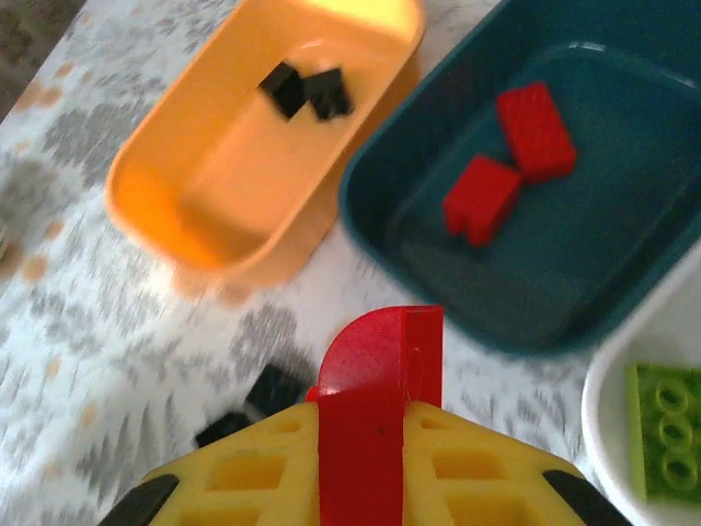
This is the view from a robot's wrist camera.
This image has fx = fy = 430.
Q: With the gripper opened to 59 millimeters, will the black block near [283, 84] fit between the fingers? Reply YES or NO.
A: YES
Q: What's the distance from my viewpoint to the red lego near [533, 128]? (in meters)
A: 0.275 meters
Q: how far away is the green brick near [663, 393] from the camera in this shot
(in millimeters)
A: 208 millimeters
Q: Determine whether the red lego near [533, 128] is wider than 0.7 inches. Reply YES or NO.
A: YES
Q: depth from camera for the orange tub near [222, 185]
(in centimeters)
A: 35.7 centimeters
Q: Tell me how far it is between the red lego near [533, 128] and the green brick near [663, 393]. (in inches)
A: 6.7 inches
